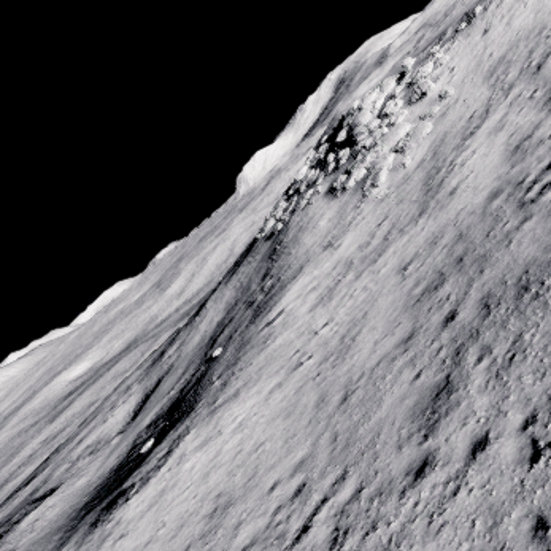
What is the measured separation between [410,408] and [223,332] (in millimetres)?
17774

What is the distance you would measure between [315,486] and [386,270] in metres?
8.00

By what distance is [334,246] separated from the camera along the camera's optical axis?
22.3 meters

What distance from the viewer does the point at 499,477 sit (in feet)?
24.4

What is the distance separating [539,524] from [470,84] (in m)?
19.8

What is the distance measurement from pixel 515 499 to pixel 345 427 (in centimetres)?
509

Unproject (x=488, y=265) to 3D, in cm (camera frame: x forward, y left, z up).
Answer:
(1228, -527, 18)

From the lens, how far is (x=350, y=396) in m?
12.6

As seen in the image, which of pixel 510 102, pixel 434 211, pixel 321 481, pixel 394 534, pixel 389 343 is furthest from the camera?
pixel 510 102

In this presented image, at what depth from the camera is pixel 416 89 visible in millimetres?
26182

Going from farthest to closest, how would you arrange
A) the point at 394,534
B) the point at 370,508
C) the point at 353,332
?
1. the point at 353,332
2. the point at 370,508
3. the point at 394,534

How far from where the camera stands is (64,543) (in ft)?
60.9

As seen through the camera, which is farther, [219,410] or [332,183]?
[332,183]

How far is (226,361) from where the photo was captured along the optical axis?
21612mm

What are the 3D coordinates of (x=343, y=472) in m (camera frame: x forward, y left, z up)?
(10.39, -1.49, -4.29)

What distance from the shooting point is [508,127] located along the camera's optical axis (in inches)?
668

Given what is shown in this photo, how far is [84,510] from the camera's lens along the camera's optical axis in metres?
20.6

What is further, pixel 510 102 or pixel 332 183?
pixel 332 183

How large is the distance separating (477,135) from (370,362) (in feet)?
33.3

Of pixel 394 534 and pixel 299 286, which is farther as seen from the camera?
pixel 299 286

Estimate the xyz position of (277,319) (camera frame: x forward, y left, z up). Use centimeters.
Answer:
(2069, -14, -193)

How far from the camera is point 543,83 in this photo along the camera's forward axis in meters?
17.3

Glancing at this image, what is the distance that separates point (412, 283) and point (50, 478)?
31.5 meters
